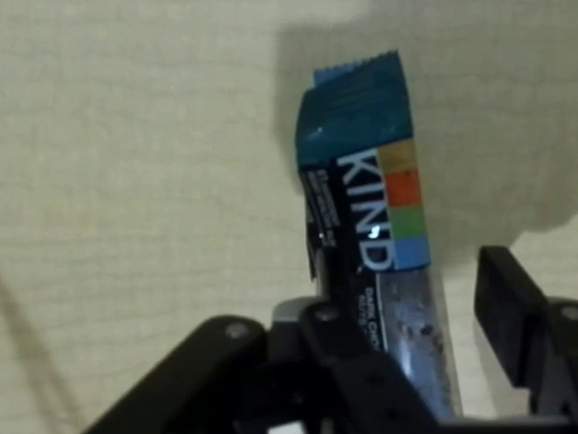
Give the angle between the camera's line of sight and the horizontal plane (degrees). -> 77°
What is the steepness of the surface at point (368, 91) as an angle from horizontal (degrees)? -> 26°
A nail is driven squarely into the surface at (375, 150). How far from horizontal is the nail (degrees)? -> 84°
